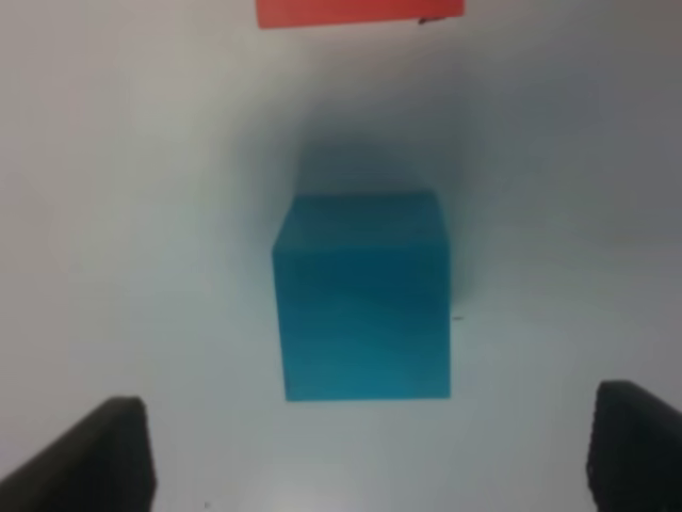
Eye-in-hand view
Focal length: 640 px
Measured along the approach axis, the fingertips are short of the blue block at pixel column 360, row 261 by 3cm.
